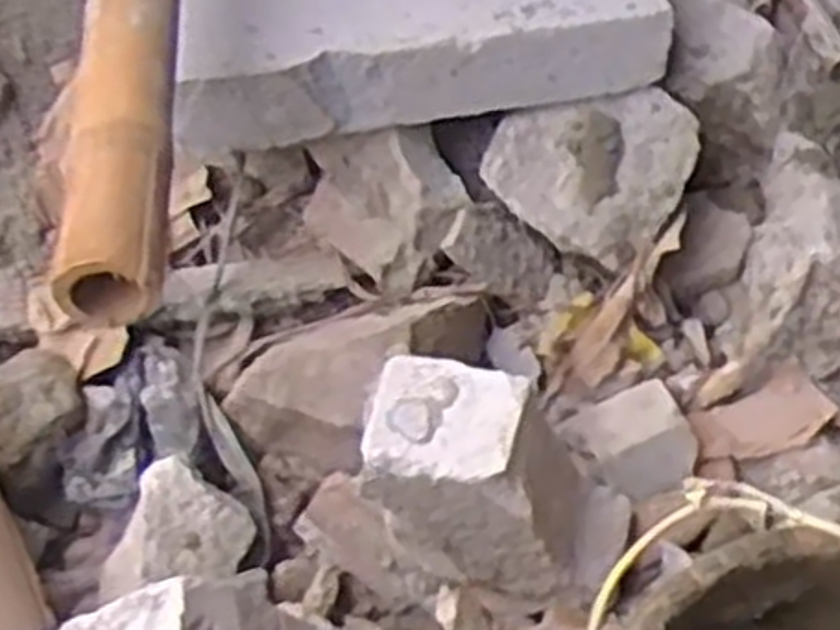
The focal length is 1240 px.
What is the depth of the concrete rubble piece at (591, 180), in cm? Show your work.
Edges: (504, 118), (661, 228)
Actual span ~ 16.1 cm
Span in the image = sqrt((661 - 504)**2 + (228 - 118)**2) = 192 px
Distance from the camera = focal length * actual span / span in the image = 1240 * 16.1 / 192 = 104.0 cm
